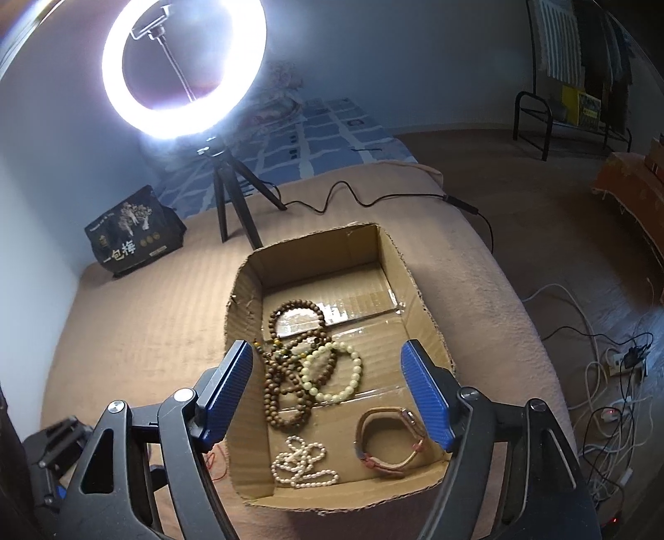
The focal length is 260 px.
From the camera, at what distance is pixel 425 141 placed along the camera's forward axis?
1.31m

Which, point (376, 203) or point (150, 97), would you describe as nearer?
point (150, 97)

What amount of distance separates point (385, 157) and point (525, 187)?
842 mm

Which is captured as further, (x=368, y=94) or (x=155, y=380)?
(x=368, y=94)

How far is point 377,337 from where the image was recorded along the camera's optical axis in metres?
0.25

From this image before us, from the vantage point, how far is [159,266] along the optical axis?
452mm

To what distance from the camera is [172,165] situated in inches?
37.39

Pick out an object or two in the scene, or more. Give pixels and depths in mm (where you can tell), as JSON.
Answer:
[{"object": "black bag", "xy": [133, 236], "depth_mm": 430}, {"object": "pale green bead bracelet", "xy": [336, 374]}, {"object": "ring light", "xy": [182, 67]}, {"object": "white pearl string", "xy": [302, 461]}, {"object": "reddish strap", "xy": [390, 440], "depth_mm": 182}]

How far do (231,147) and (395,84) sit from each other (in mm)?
1070

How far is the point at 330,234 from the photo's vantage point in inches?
11.33

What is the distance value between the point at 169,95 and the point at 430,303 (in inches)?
17.05

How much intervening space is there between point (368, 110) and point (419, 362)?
5.411 ft

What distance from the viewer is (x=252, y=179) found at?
38.9 cm

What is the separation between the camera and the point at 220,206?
0.40 meters

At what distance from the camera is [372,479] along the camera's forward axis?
162mm

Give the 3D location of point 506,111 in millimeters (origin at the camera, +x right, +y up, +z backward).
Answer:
(1314, 1206, -1220)

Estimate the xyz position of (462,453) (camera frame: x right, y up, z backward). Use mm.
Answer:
(37, -48, -49)

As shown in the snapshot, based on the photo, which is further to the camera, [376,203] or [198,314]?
[376,203]
